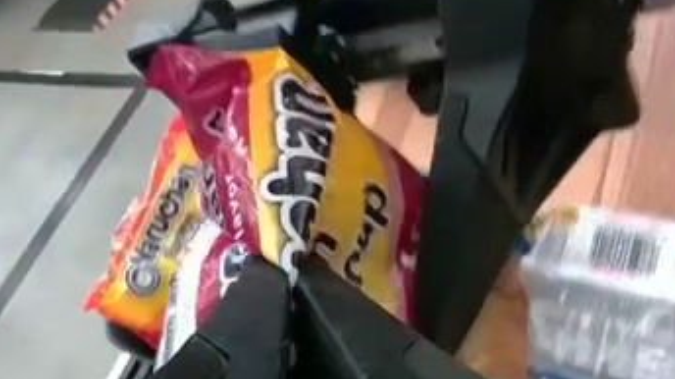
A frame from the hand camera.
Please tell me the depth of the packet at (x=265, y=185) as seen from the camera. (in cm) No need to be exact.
11 cm
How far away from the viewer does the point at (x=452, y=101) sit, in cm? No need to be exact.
14 cm
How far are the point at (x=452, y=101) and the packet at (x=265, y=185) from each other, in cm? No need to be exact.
5 cm
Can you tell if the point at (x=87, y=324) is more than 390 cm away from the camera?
no
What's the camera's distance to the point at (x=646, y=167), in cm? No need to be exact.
41 cm
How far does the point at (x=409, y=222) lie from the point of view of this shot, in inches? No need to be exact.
5 in
